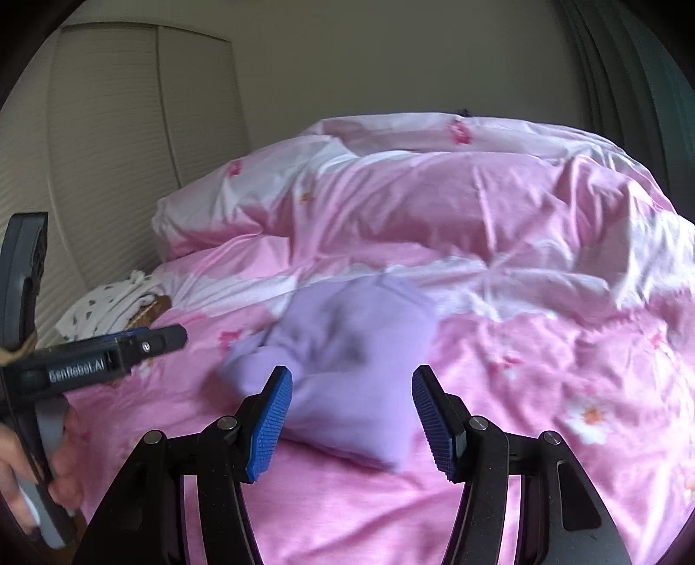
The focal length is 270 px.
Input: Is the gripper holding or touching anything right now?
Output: Nothing, its jaws look empty
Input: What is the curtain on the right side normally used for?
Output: Covering a window
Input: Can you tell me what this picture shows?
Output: A gripper's open black and blue fingers face a folded purple cloth on a bed with pink and white floral bedding, while a hand holds a black device at the left edge.
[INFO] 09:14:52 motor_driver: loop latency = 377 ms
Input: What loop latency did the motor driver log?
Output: The logged loop latency was 377 ms.
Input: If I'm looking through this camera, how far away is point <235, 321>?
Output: 0.373 m
